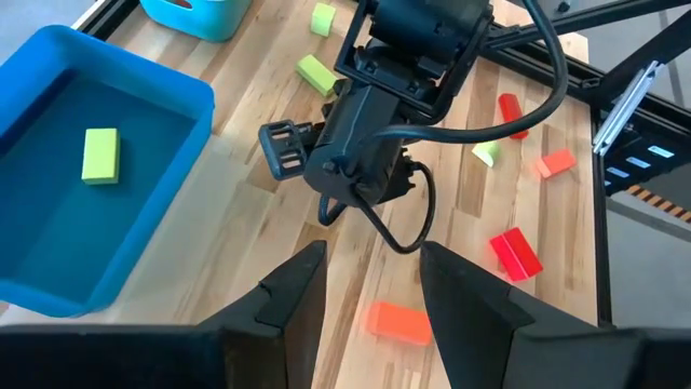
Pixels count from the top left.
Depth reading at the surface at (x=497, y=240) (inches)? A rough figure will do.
18 inches from the camera.
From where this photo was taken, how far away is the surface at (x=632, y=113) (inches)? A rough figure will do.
Estimated at 25 inches.
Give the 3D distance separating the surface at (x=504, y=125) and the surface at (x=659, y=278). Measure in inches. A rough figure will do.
Roughly 76 inches.
